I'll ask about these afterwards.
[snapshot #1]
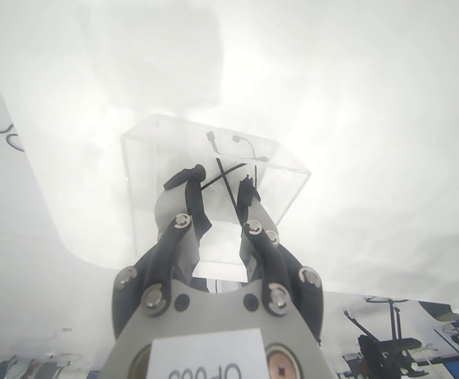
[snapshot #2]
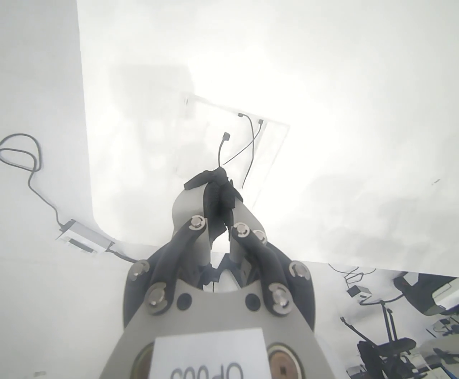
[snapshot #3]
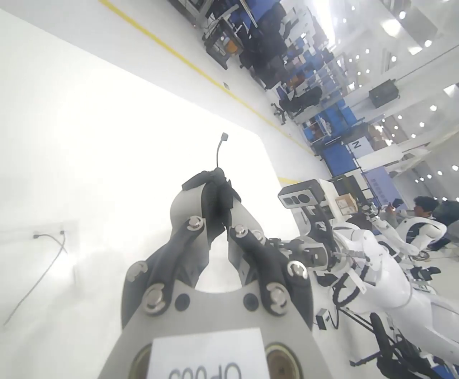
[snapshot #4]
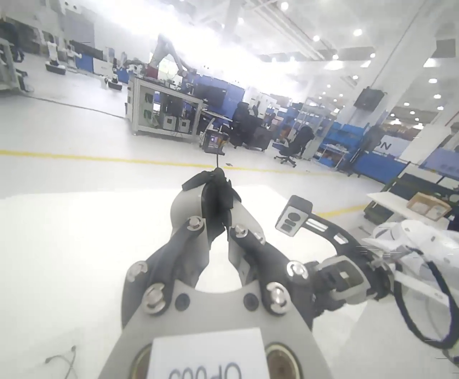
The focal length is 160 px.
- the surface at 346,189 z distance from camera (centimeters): 390
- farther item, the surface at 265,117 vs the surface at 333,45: surface at 333,45
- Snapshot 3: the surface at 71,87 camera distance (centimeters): 30
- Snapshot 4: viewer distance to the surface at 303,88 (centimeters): 629
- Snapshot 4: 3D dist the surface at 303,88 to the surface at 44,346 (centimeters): 813
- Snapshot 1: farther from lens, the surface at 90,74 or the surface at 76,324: surface at 76,324
